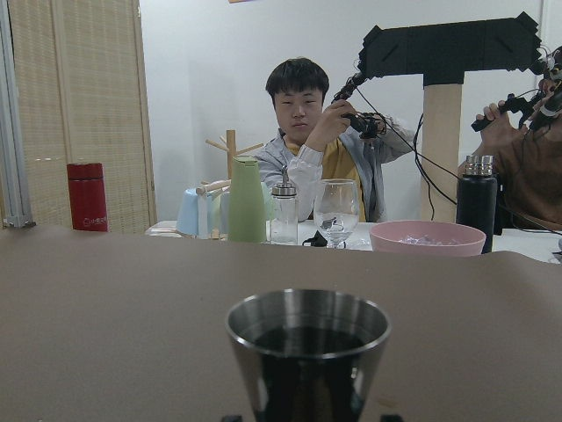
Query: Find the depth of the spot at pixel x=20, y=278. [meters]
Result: 0.504 m or so.
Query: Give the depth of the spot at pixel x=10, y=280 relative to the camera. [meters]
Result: 0.498 m or so.
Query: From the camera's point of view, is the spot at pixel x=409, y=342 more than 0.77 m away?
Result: no
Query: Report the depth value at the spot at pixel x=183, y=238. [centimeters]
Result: It's 68.4 cm away.
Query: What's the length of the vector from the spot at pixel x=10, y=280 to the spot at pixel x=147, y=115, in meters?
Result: I'd say 1.619 m.
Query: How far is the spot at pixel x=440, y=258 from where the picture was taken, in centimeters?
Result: Around 55.1 cm.
